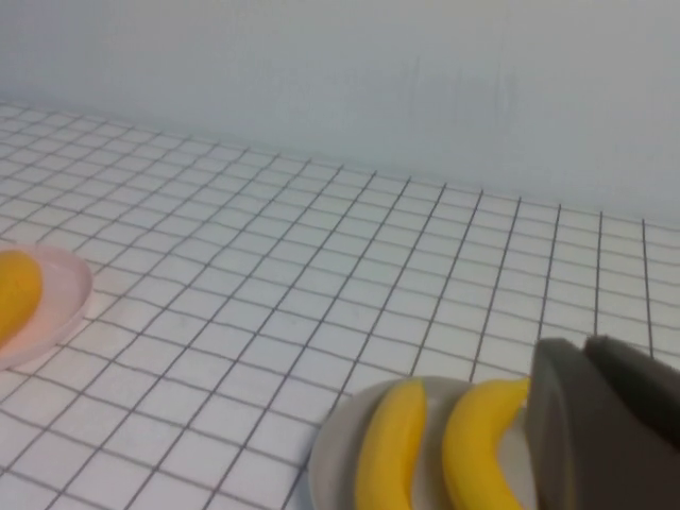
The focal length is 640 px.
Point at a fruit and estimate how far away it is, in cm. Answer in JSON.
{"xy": [390, 446], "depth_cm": 43.0}
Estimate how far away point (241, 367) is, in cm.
55.9
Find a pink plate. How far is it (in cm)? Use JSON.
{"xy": [67, 275], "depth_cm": 65.9}
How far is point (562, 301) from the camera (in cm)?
64.3
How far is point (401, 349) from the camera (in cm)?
58.0
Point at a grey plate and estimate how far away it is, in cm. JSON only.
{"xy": [336, 448], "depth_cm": 47.0}
